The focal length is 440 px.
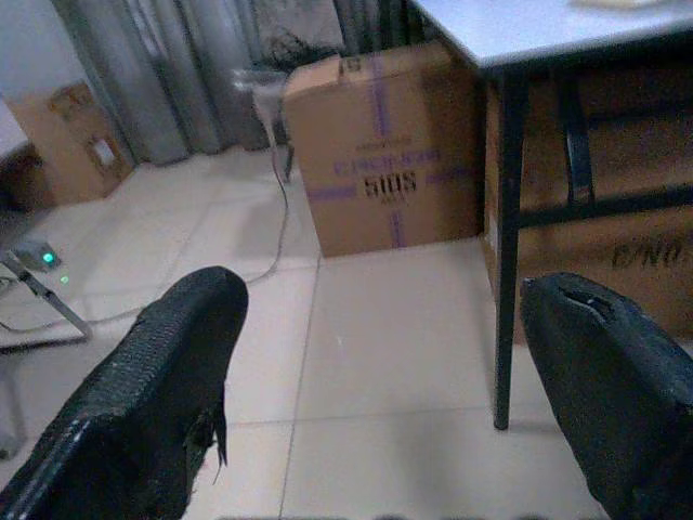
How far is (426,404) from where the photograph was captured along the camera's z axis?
89.4cm

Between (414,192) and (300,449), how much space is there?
0.69 m

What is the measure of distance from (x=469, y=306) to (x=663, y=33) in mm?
746

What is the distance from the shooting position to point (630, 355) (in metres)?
0.07

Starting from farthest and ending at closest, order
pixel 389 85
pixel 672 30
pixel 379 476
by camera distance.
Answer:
pixel 389 85
pixel 379 476
pixel 672 30

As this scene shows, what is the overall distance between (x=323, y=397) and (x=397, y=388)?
0.16 metres

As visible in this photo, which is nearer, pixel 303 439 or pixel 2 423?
pixel 303 439

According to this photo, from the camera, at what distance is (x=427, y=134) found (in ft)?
3.54

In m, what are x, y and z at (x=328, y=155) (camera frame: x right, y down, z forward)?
(-0.056, -0.264, 1.120)

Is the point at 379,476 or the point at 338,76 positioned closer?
the point at 379,476

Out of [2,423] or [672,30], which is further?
[2,423]

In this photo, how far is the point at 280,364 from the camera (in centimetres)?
103.8

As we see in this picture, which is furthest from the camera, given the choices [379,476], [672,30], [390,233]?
[390,233]

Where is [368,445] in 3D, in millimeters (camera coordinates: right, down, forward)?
(35, 360, 853)

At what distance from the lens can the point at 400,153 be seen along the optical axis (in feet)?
3.63

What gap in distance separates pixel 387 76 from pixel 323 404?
0.75 meters

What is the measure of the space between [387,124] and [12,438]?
1144 millimetres

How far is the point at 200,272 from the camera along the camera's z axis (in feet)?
0.32

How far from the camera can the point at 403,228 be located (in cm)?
124.5

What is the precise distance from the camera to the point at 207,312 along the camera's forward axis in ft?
0.26

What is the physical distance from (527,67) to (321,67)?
2.719ft

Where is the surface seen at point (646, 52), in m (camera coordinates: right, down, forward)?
(0.277, -0.194, 0.410)

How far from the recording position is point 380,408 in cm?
90.7
